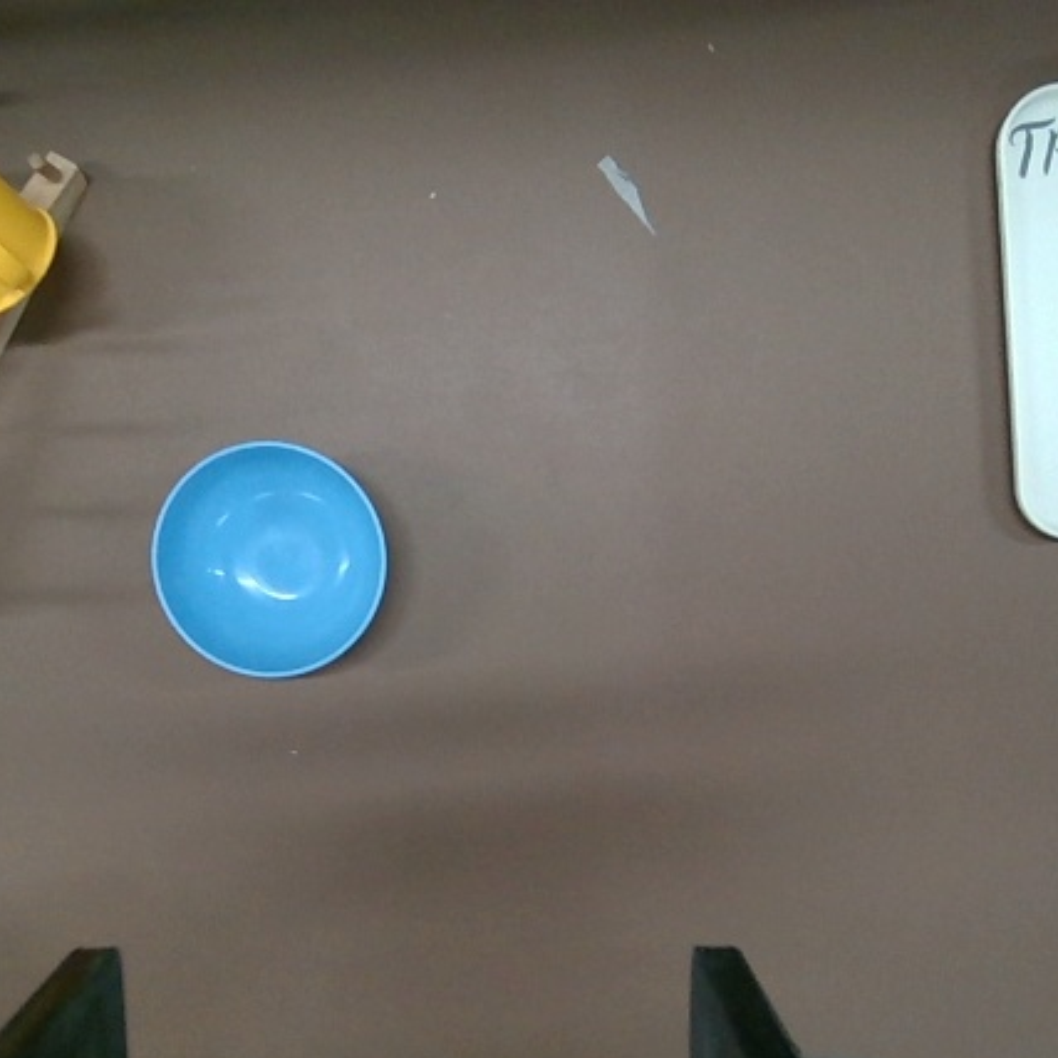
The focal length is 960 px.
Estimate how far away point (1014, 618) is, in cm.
58.5
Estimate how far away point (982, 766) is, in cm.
59.3
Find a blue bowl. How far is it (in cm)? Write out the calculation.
Pixel: (268, 556)
Endpoints: (185, 475), (354, 643)
Apparent size = √((354 - 185)² + (643 - 475)²) = 238 px
Physical size ≈ 13.8 cm
Distance = focal length × physical size / apparent size = 960 × 13.8 / 238 = 55.7 cm
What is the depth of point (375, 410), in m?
0.584
